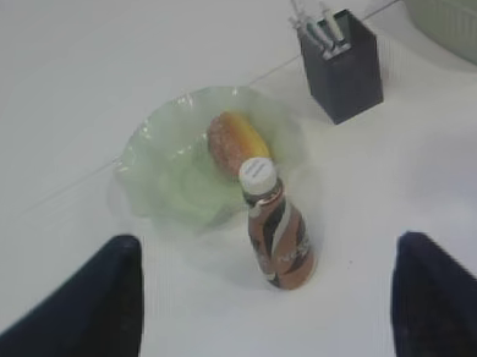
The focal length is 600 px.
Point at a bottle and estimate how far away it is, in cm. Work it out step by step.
Pixel: (277, 226)
Edges: (249, 230), (301, 215)
Apparent size = sqrt((301 - 249)^2 + (230 - 215)^2) = 54 px
Real size ≈ 5.2 cm
Distance from the camera = focal length * real size / apparent size = 600 * 5.2 / 54 = 57.8 cm
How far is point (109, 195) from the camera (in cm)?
77.1
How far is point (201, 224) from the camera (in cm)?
69.5
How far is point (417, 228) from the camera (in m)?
0.64
